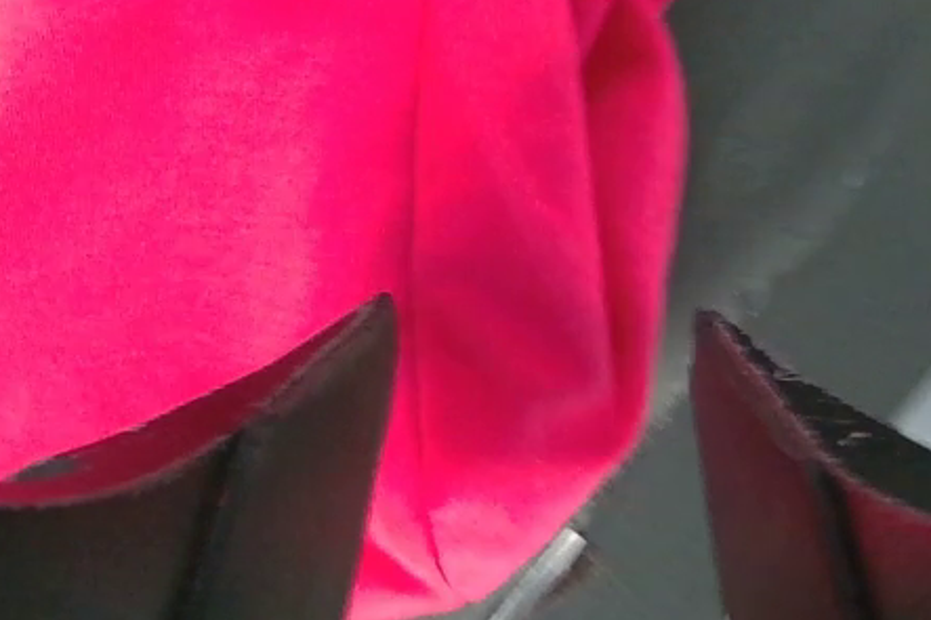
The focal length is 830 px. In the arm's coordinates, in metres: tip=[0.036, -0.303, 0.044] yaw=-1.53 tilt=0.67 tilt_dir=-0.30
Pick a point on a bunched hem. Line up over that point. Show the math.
Bunched hem: pixel (539, 244)
Spot straight below the gripper: (537, 316)
Error right in the image ≈ 0.001 m
Error up in the image ≈ 0.014 m
Image right, in the arm's axes = (cos(yaw), sin(yaw)) = (cos(-1.53), sin(-1.53)) = (0.041, -0.999)
Image up, in the arm's axes = (-sin(yaw), cos(yaw)) = (0.999, 0.041)
Move = error right × image right + error up × image up = 0.001 × (0.041, -0.999) + 0.014 × (0.999, 0.041) = (0.014, 0.000) m
New position = tip + move = (0.036, -0.303) + (0.014, 0.000) = (0.050, -0.303) m
Distance to move = √(0.014² + 0.000²) = 0.014 m
Lined up before moving (within 0.02 m)? 0.014 < 0.02, so yes
